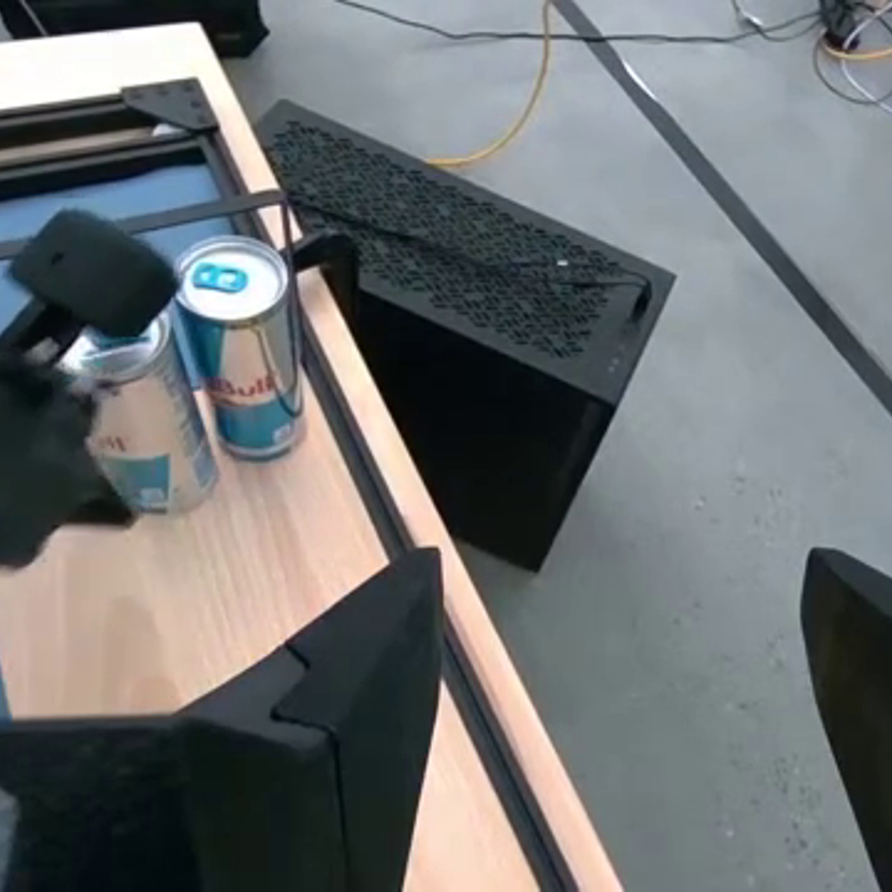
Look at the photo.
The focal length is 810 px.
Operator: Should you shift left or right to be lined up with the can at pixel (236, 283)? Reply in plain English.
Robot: Relative to the end effector, the can at pixel (236, 283) falls on the left.
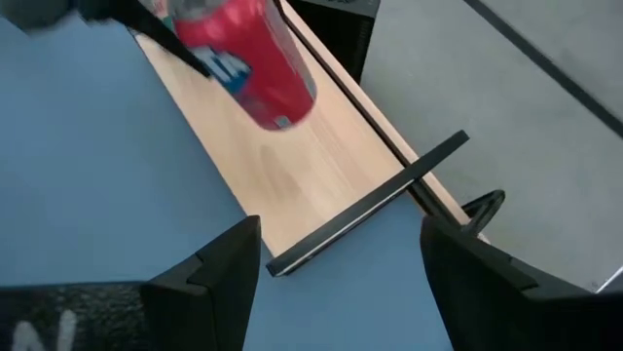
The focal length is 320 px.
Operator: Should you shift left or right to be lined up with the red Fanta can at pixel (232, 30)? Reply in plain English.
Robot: Relative to the end effector, the red Fanta can at pixel (232, 30) falls on the left.
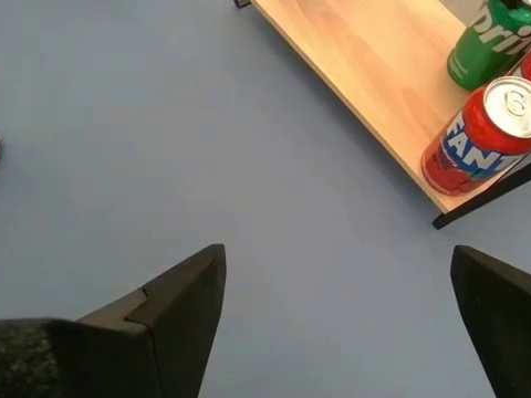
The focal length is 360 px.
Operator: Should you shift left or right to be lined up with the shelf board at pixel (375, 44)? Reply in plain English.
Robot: Relative to the end effector, the shelf board at pixel (375, 44) falls on the right.
